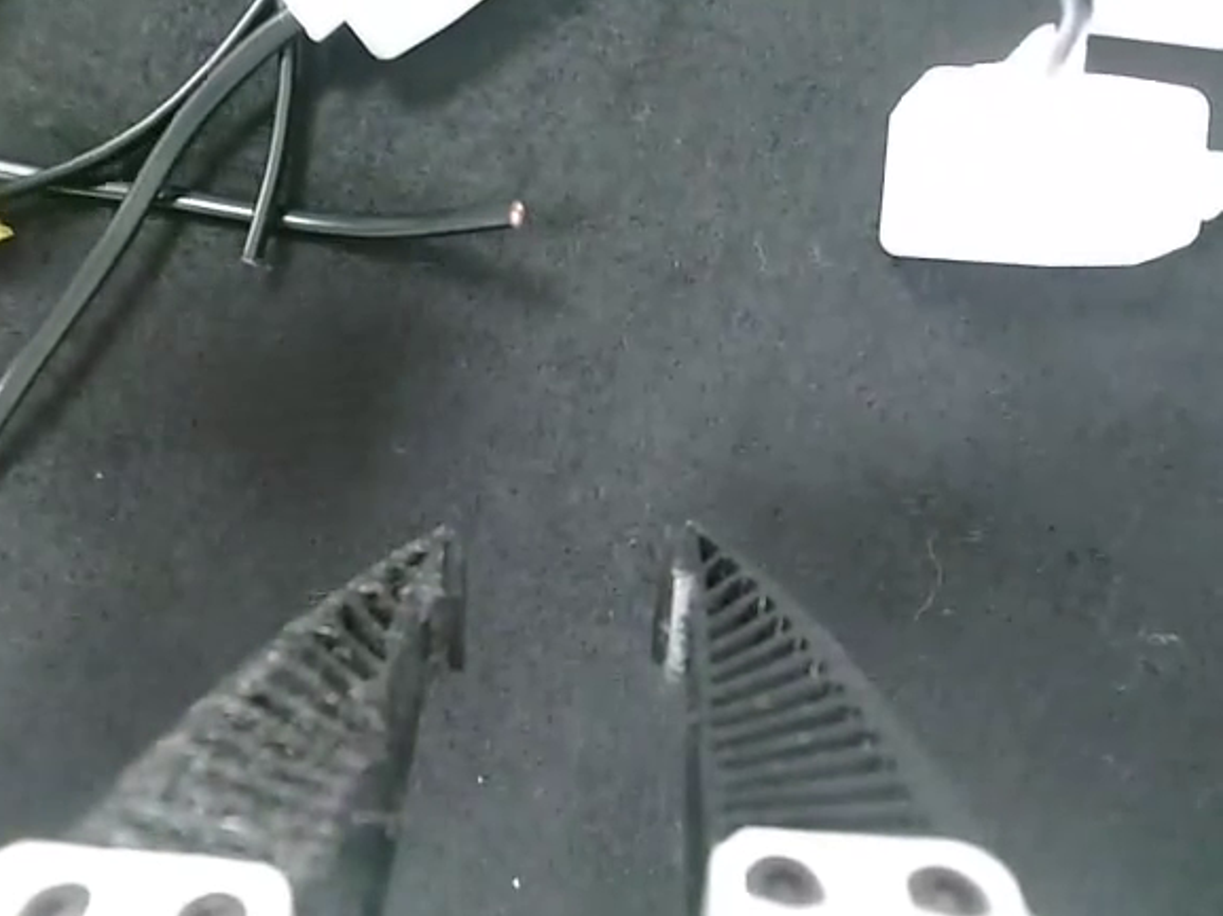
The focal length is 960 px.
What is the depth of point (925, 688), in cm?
18.0
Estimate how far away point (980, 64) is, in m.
0.18
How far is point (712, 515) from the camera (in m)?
0.18
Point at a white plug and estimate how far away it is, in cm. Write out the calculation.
Position in the image: (1018, 166)
Edge pixels: (1051, 28), (1051, 265)
Size in the image = 265 - 28 = 237 px
Real size ≈ 4.2 cm
Depth = focal length × real size / size in the image = 960 × 4.2 / 237 = 17.0 cm
